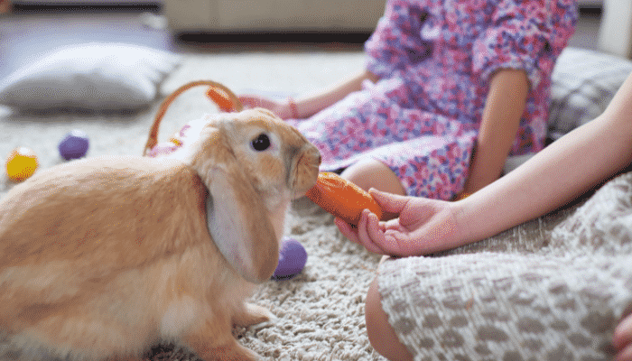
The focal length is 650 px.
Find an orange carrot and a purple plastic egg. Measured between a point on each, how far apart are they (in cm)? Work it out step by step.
Orange carrot: pixel (342, 198), depth ≈ 62.0 cm
Purple plastic egg: pixel (290, 259), depth ≈ 67.6 cm
Offset in the image plane ≈ 8.3 cm
Depth offset = 67.6 − 62.0 = 5.6 cm
Total distance = √(offset in the image plane² + depth offset²) = √(8.3² + 5.6²) = 10.0 cm
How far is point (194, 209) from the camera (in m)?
0.528
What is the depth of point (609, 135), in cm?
55.0
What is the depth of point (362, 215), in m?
0.608
